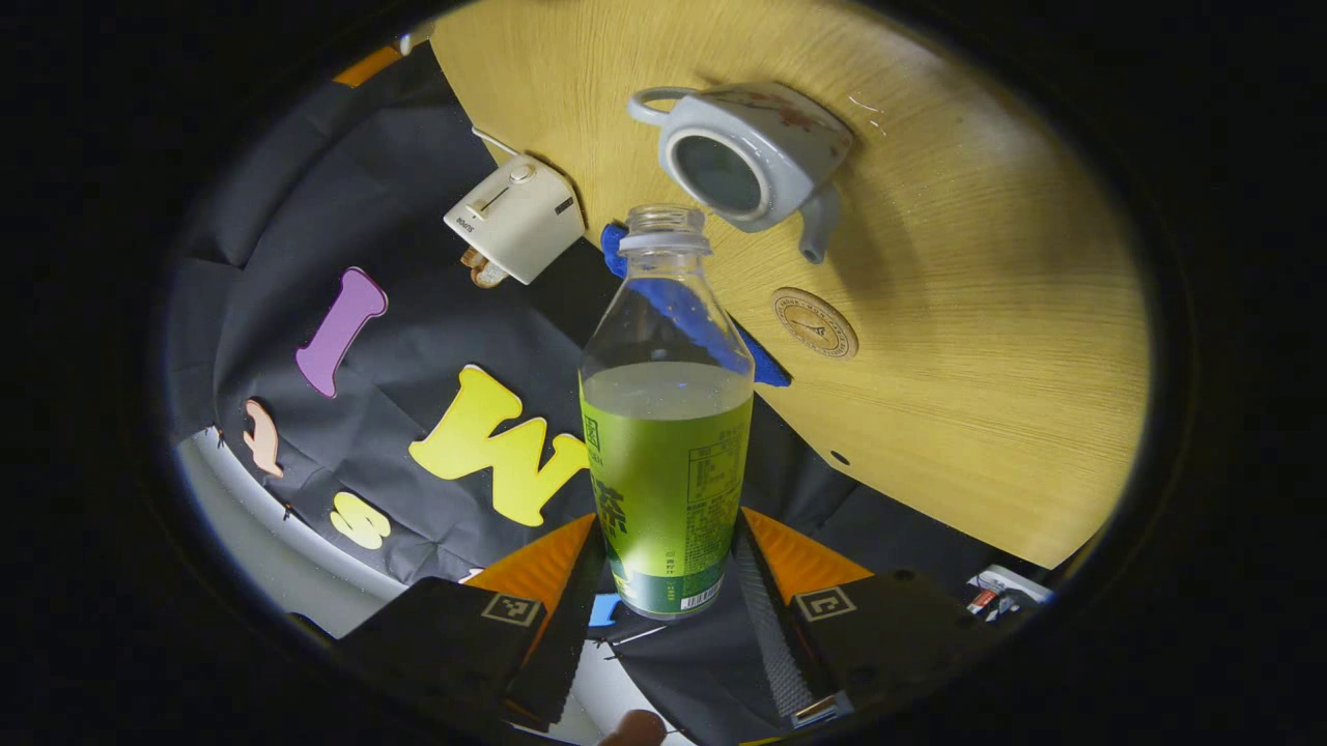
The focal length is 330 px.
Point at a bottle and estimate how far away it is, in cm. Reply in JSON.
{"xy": [666, 359], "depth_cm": 9.2}
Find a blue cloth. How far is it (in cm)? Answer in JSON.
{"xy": [666, 293], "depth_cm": 9.7}
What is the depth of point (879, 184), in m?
0.11
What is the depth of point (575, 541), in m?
0.11
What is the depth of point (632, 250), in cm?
9.6
